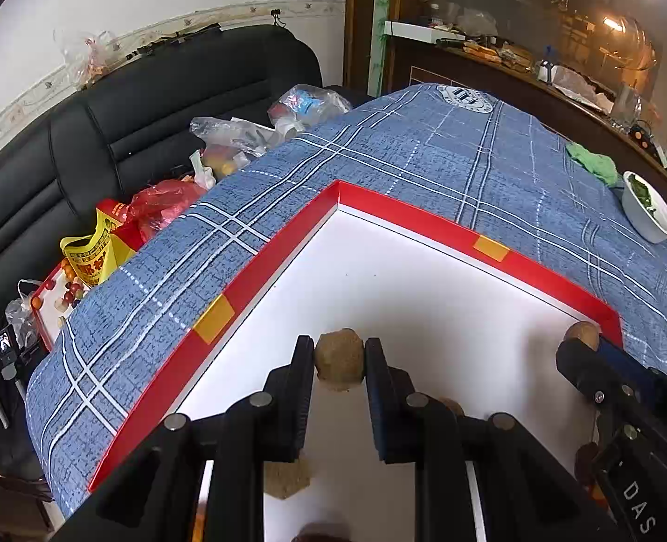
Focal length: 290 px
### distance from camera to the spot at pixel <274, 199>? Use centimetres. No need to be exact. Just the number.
22

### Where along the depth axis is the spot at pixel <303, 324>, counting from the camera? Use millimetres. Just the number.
153

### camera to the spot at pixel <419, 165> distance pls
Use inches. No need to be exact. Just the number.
10

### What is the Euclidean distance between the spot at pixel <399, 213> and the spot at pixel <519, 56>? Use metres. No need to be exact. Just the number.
0.89

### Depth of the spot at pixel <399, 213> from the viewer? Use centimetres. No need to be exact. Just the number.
19

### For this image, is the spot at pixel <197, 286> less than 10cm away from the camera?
no

